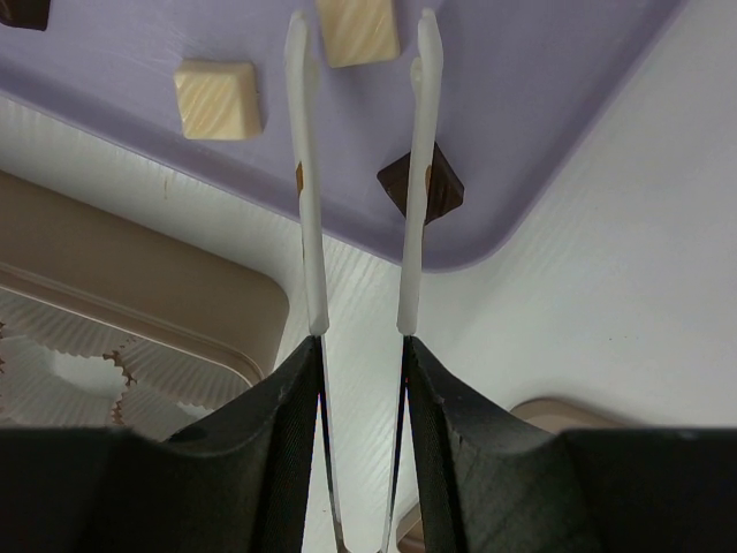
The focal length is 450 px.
Query: Give the along-axis distance from the fingertip plane to the smooth cream square chocolate at [215, 92].
Result: 7.1 centimeters
Query: What lateral offset do the fingertips have to make up to be aligned with the smooth cream square chocolate at [215, 92]?
Result: 5.0 centimeters to the left
